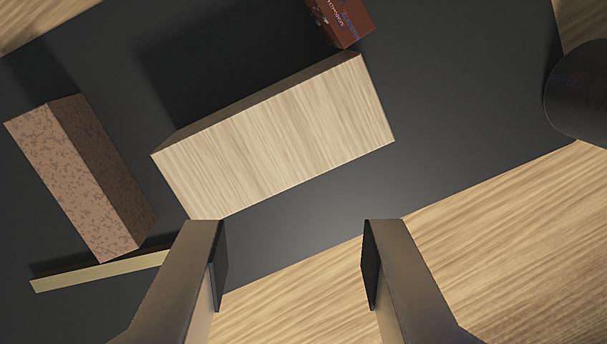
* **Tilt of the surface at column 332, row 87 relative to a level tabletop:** 0°
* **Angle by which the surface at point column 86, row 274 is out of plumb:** 90°
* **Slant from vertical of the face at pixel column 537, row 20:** 90°
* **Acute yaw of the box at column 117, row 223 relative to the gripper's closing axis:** 67°
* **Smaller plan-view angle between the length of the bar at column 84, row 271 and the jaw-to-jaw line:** 13°
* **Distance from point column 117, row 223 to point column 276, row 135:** 13.1 cm
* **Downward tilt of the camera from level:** 70°
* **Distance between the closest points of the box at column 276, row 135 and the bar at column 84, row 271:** 4.0 cm
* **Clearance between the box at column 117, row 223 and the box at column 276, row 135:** 4.9 cm
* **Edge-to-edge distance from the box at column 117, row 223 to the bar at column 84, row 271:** 1.8 cm
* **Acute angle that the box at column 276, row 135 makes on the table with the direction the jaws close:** 25°
